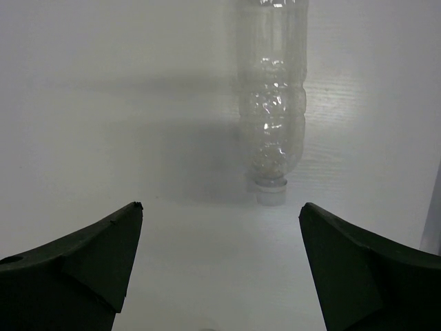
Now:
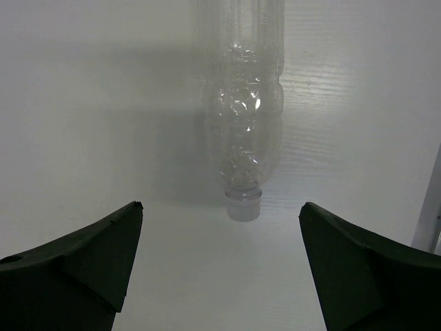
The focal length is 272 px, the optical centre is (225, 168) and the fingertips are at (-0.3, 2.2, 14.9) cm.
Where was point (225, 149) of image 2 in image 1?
[257, 142]
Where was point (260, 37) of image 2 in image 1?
[288, 51]
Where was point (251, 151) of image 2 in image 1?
[279, 143]
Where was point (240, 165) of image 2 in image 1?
[269, 155]
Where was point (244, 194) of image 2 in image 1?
[272, 181]
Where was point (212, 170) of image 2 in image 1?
[245, 163]
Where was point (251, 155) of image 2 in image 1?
[279, 146]
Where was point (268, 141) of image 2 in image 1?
[293, 135]
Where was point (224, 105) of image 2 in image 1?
[257, 105]
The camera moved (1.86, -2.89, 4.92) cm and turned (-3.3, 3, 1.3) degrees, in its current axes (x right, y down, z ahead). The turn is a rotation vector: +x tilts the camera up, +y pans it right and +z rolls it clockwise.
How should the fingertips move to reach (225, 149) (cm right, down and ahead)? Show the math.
Match in image 1: (257, 142)
Lens distortion: small
Without the rotation = (257, 142) rotated by (3.3, -3, -1.3) degrees = (242, 126)
Disparity in y = 126 - 149 = -23 px
Pixels from centre = 126 - 168 = -42 px
Depth = (focal length * move down - pixels from centre * move ahead) / disparity = (272 * (-2.89) - (-42) * 4.92) / (-23) = (-786.08 - (-206.64)) / (-23) = -579.44 / (-23) = 25.2 cm
Right of the camera = (x - centre x) * depth / focal length = (225 - 225) * 25.2 / 272 = 0.0 cm
Down from the camera = (y - centre y) * depth / focal length = (149 - 168) * 25.2 / 272 = -1.8 cm
Offset = (right, down, depth) - fingertips = (0.0, -1.8, 25.2) - (-0.3, 2.2, 14.9) = (0.3, -4.0, 10.3) cm
Between the fingers? no
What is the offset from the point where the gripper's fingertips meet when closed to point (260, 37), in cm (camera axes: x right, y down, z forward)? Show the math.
Match in image 1: (288, 51)
Lens distortion: small
Without the rotation = (288, 51) rotated by (3.3, -3, -1.3) degrees = (272, 32)
Disparity in x = 272 - 260 = 12 px
Pixels from centre = 272 - 225 = 47 px
Depth = (focal length * move right - pixels from centre * move ahead) / disparity = (272 * 1.86 - 47 * 4.92) / 12 = (505.92 - 231.24) / 12 = 274.68 / 12 = 22.9 cm
Right of the camera = (x - centre x) * depth / focal length = (260 - 225) * 22.9 / 272 = 2.9 cm
Down from the camera = (y - centre y) * depth / focal length = (37 - 168) * 22.9 / 272 = -11.0 cm
Offset = (right, down, depth) - fingertips = (2.9, -11.0, 22.9) - (-0.3, 2.2, 14.9) = (3.2, -13.2, 8.0) cm
Between the fingers? no
